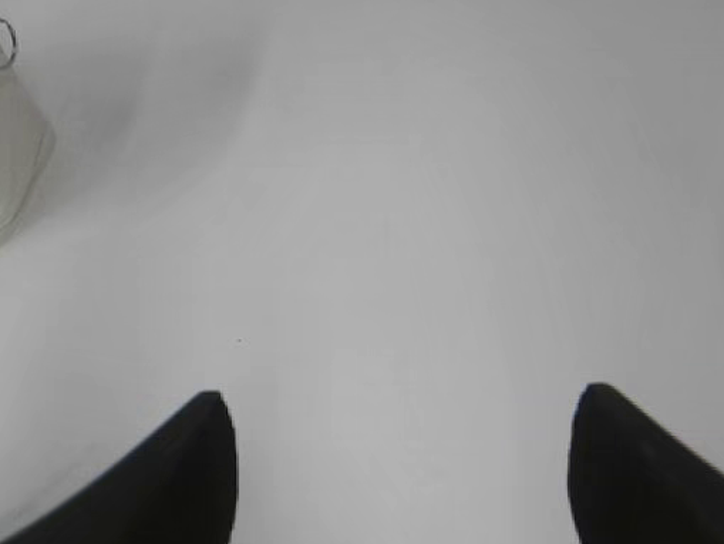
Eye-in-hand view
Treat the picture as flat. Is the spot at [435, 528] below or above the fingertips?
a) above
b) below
b
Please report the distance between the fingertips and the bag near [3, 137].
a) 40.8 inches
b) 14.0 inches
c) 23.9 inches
b
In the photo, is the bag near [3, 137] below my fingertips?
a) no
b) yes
a
